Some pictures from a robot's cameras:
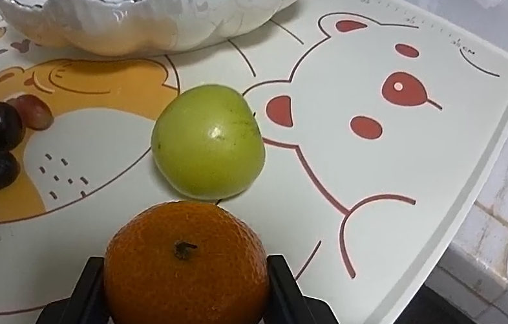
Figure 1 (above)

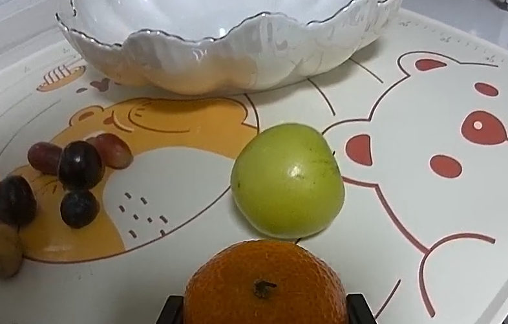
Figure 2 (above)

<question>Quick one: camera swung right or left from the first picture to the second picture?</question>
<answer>left</answer>
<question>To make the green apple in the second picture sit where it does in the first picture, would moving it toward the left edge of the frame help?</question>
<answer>yes</answer>
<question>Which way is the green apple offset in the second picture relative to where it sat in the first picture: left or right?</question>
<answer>right</answer>
